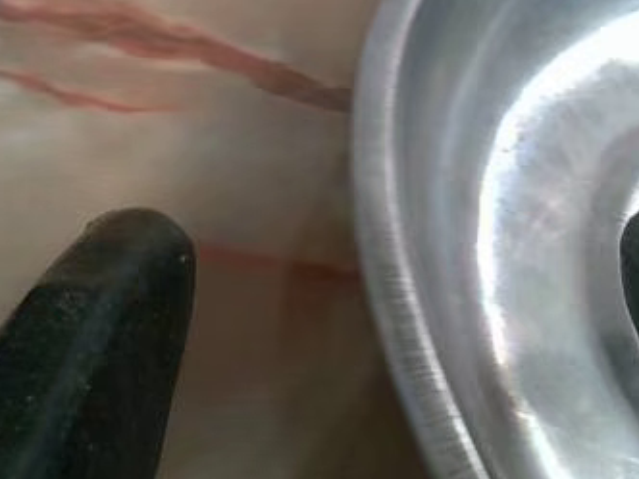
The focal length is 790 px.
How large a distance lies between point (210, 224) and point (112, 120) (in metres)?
0.03

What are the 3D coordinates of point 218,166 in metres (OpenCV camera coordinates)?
(-0.017, -0.013, 0.134)

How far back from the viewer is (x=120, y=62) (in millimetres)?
143

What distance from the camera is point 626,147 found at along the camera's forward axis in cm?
14.6

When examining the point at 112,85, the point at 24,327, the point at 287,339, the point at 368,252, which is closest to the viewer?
the point at 24,327

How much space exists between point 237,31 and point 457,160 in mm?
52

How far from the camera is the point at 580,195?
0.14 metres

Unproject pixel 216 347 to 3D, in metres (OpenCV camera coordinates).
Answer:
(-0.015, 0.016, 0.116)

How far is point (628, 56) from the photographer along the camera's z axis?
6.12 inches

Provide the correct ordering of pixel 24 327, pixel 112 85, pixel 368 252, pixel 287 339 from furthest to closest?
pixel 112 85 → pixel 287 339 → pixel 368 252 → pixel 24 327

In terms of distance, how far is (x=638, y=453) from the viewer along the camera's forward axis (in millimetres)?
115

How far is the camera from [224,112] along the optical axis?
14.1cm

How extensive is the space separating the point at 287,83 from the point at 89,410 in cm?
9.4

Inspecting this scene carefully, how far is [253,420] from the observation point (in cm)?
11.1

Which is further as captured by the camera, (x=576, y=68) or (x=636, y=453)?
(x=576, y=68)

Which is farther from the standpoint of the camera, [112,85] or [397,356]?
[112,85]

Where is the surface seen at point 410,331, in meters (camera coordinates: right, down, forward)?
(0.011, 0.011, 0.090)

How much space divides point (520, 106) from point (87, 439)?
0.345ft

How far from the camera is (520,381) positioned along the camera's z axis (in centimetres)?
11.7

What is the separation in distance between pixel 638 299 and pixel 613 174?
0.173ft

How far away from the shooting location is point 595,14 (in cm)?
15.4
